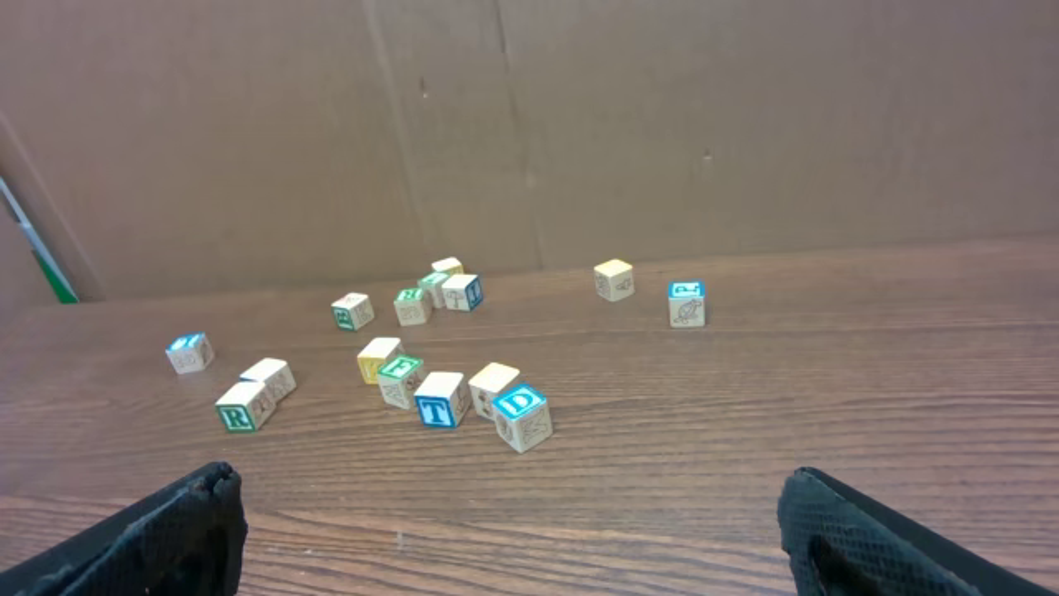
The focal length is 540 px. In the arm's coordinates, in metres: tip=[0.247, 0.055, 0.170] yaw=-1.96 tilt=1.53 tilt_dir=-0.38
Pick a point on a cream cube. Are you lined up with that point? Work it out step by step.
Cream cube: pixel (493, 379)
Where the gripper would land, going straight down: below the picture
Offset right in the picture ≈ -0.052 m
Offset up in the picture ≈ 0.264 m
Picture right, in the arm's axes = (cos(yaw), sin(yaw)) = (cos(-1.96), sin(-1.96)) = (-0.379, -0.925)
Picture up, in the arm's axes = (-sin(yaw), cos(yaw)) = (0.925, -0.379)
Move = offset right * picture right + offset up * picture up = -0.052 * (-0.379, -0.925) + 0.264 * (0.925, -0.379) = (0.264, -0.052) m
Target = tip + move = (0.247, 0.055) + (0.264, -0.052) = (0.511, 0.003) m
Distance to move = sqrt(0.264^2 + (-0.052)^2) = 0.269 m
Lined up (within 0.02 m)? 0.269 >= 0.02, so no
